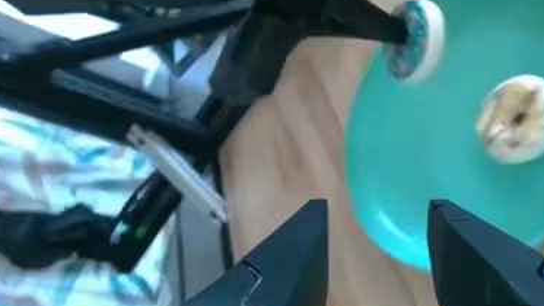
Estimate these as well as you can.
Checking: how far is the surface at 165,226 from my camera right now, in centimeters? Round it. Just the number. 70
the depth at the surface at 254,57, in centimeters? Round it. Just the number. 21
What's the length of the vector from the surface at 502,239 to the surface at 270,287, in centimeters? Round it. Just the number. 4
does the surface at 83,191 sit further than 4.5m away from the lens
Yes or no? No
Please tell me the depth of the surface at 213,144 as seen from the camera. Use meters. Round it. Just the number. 0.60
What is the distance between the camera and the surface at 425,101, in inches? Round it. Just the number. 13
